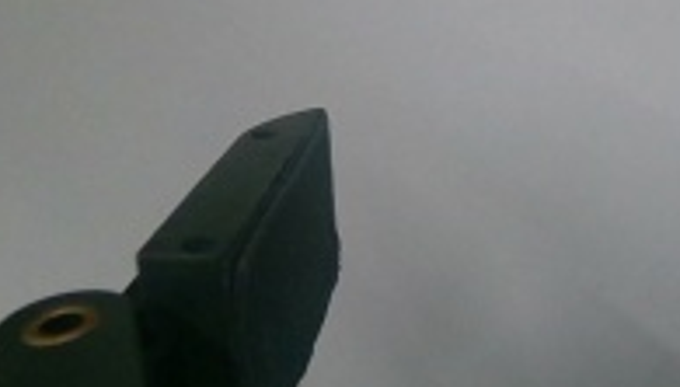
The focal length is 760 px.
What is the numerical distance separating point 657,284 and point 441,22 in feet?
0.272

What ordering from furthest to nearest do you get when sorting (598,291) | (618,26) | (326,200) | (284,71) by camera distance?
(284,71), (618,26), (598,291), (326,200)

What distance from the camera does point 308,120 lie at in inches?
3.80

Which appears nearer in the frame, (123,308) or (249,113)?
(123,308)

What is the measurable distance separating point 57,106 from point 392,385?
0.370 ft

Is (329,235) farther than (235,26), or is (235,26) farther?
(235,26)

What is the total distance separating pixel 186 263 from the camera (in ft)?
0.232

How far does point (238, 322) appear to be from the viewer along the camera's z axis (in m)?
0.071

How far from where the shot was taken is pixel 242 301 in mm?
71

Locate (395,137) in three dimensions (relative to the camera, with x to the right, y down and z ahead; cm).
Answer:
(1.2, -1.2, 16.5)

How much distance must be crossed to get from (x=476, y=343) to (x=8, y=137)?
12.5 centimetres

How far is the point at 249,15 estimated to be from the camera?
0.654ft

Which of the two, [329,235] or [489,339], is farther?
[489,339]

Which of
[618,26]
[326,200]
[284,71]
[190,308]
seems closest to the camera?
[190,308]

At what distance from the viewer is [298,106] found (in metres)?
0.178

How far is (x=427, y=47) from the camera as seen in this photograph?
0.581 ft

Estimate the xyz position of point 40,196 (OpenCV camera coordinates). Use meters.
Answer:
(-0.064, 0.000, 0.184)

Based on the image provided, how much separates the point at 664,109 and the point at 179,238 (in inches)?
4.42

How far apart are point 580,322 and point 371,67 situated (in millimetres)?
78

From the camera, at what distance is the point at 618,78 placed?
0.156 meters

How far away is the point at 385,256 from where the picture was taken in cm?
15.0

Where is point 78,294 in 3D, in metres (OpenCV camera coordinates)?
(-0.023, 0.009, 0.076)

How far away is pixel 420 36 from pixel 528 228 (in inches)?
2.33
